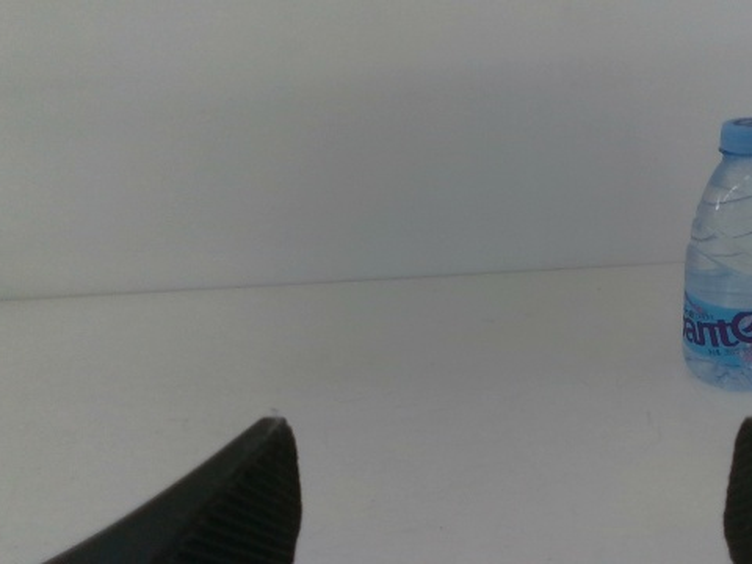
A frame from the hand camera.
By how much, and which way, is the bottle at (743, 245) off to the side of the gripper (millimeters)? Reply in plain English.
For the fingers to line up with the bottle at (743, 245), the hand should shift 150 millimeters right.
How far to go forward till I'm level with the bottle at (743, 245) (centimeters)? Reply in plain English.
To be level with the bottle at (743, 245), the gripper must still advance 30.0 centimeters.
